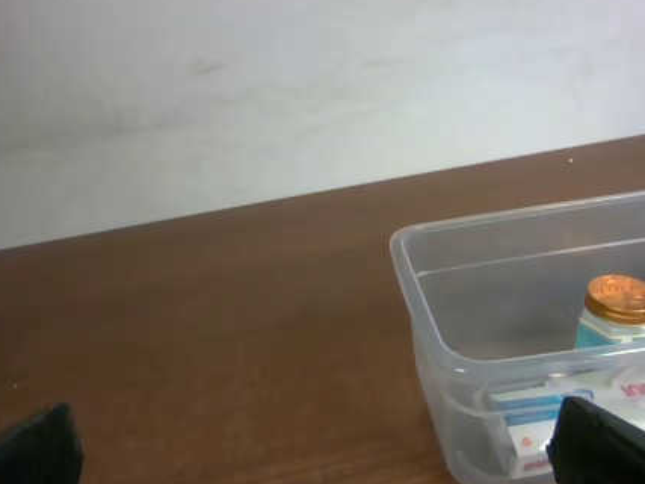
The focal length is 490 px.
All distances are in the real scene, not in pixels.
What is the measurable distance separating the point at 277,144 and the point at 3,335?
13.79 inches

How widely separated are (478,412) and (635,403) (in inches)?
3.39

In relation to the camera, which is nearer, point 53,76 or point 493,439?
point 493,439

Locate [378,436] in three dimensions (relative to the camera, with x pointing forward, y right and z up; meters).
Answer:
(0.294, 0.034, -0.118)

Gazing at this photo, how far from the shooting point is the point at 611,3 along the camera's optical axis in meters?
0.57

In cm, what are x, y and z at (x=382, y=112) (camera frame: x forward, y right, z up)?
(59.9, 7.3, 15.6)

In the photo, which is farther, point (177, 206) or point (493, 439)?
point (177, 206)

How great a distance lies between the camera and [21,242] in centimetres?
61.6

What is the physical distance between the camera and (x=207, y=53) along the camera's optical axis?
546 millimetres

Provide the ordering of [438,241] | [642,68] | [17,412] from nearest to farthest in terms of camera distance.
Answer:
[438,241], [17,412], [642,68]

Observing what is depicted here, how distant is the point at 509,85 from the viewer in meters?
0.60

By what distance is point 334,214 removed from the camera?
1.867 feet

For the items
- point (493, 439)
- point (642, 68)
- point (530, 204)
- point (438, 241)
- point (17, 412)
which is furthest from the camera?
point (642, 68)

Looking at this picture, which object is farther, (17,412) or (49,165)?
(49,165)

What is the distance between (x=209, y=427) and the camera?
0.32m

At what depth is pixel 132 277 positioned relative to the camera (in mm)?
505

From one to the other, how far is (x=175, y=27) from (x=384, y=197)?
11.75 inches

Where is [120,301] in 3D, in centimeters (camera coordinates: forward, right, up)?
(46.7, -19.4, -5.7)

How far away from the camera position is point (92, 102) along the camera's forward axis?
552 mm

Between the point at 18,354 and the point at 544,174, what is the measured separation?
22.89 inches

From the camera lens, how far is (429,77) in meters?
0.59

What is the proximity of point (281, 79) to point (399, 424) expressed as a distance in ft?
1.35

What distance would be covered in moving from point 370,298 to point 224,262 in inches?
6.72
